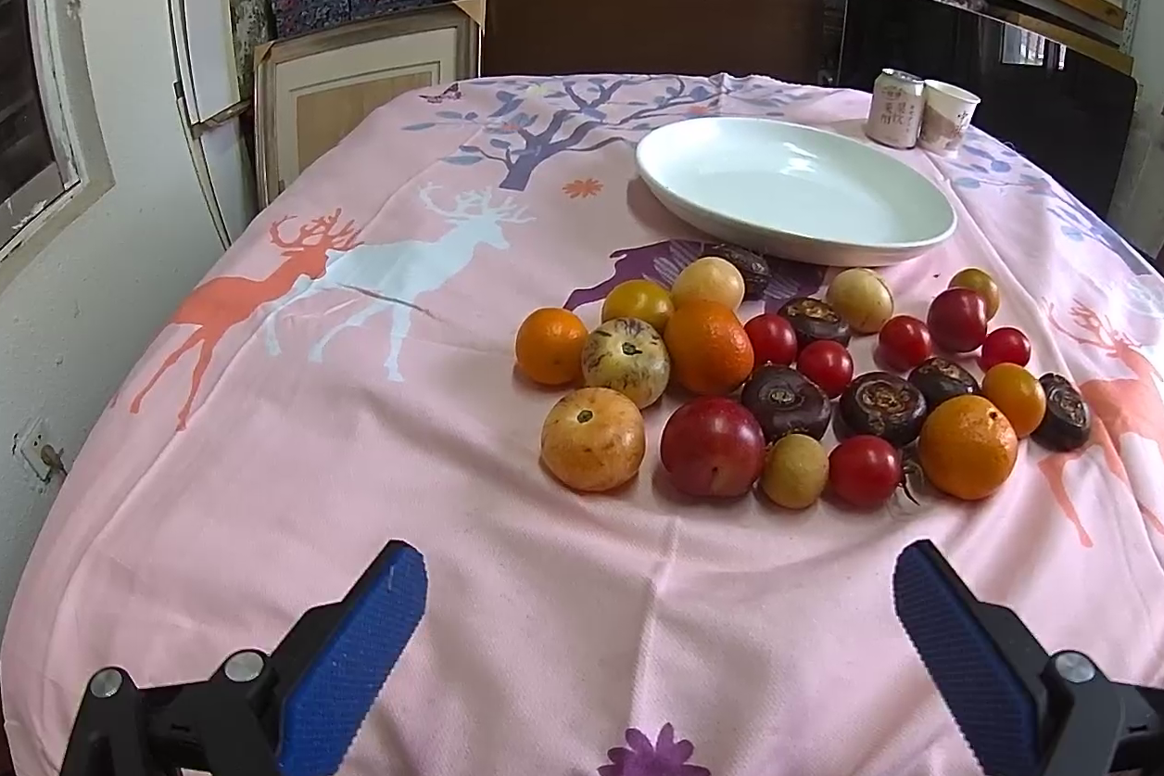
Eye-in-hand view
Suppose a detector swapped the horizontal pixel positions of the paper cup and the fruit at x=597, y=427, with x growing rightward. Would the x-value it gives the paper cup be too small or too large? Too small
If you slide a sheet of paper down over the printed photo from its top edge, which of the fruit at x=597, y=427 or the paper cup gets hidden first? The paper cup
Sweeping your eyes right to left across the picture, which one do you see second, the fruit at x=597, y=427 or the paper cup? The fruit
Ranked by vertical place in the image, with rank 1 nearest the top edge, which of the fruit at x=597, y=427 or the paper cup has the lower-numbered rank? The paper cup
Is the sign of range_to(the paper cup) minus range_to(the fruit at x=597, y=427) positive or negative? Positive
